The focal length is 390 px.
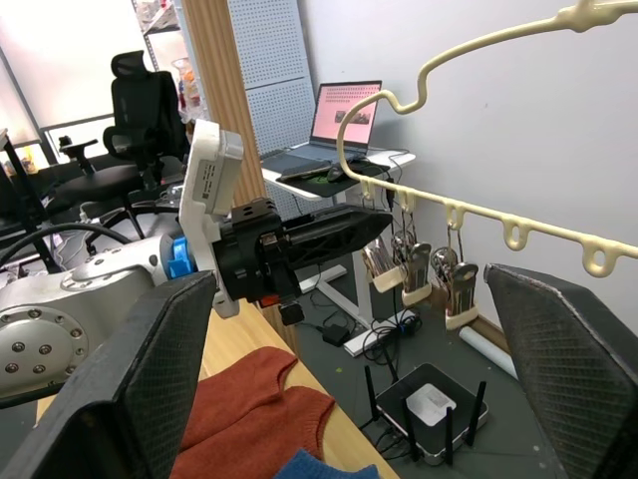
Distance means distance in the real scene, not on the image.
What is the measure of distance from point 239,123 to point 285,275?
29.4cm

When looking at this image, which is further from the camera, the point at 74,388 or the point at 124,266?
the point at 124,266

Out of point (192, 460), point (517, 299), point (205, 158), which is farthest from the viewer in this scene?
point (192, 460)

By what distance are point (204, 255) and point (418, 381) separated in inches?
42.41

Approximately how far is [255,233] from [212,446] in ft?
0.884

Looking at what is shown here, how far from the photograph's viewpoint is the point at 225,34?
42.5 cm

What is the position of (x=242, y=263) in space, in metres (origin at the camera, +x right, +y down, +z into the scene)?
(-0.045, 0.017, 0.230)

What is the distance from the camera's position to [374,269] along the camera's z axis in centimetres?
25.1

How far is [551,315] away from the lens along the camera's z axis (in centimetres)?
7.7

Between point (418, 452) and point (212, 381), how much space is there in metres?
0.740

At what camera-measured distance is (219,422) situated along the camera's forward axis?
0.412 metres

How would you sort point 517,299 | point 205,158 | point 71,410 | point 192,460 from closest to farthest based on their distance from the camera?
point 71,410 → point 517,299 → point 205,158 → point 192,460

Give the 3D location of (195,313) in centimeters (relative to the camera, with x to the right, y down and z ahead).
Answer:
(-2.8, 1.8, 8.9)

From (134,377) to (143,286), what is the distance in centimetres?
18.1

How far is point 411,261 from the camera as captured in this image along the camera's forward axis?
240 mm

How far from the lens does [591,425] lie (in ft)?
0.220

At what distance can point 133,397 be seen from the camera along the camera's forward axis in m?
0.060

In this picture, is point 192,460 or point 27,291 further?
point 192,460

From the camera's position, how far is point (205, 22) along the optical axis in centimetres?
41.5

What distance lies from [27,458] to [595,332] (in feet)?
0.295

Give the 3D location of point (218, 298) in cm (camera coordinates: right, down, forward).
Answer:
(-6.1, 3.8, 23.4)

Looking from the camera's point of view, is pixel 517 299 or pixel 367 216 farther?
pixel 367 216

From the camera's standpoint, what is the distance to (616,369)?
0.202ft
